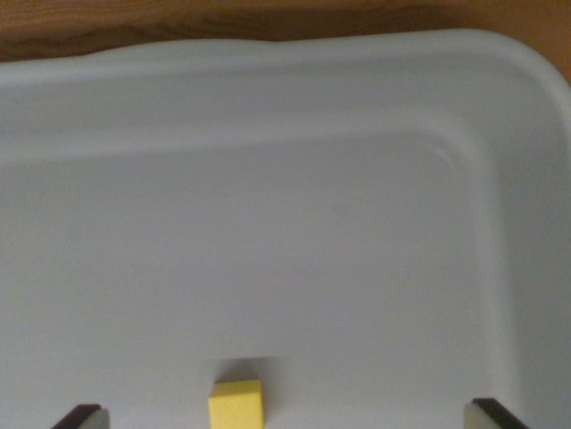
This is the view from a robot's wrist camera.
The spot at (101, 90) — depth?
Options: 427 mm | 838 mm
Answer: 427 mm
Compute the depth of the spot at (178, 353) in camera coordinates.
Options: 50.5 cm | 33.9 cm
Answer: 50.5 cm
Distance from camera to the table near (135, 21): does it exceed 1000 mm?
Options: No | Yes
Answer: No
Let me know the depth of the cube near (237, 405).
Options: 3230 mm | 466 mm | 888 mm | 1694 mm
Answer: 466 mm
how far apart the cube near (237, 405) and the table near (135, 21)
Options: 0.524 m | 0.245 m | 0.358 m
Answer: 0.358 m
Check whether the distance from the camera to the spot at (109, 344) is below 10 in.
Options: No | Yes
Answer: No
